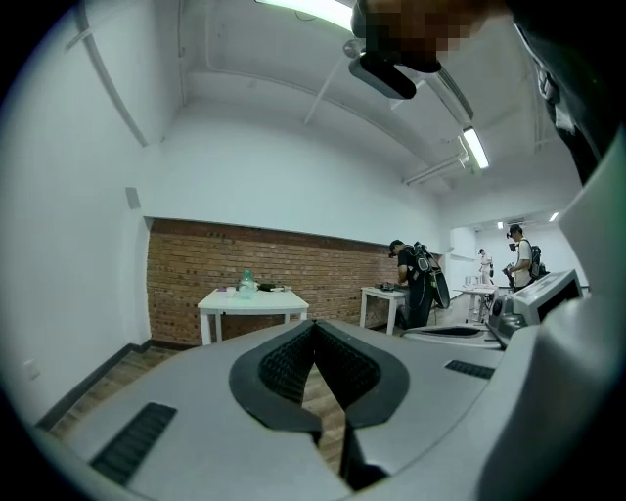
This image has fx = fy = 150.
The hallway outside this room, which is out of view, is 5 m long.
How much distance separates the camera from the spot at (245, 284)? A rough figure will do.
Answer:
By my estimate, the spot at (245, 284) is 1.1 m from the camera.
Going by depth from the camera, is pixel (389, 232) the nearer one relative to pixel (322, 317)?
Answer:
nope
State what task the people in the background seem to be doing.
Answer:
They seem to be working at white tables while wearing backpacks and head-mounted gear.
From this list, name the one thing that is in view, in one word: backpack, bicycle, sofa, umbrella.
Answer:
Backpack
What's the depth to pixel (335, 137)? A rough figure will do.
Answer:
Seen from the camera, pixel (335, 137) lies at a depth of 2.0 m.
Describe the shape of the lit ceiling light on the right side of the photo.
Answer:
Long, thin rectangle
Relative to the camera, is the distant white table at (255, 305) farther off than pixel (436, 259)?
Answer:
nope
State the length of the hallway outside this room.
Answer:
The hallway outside this room is 5 m long.
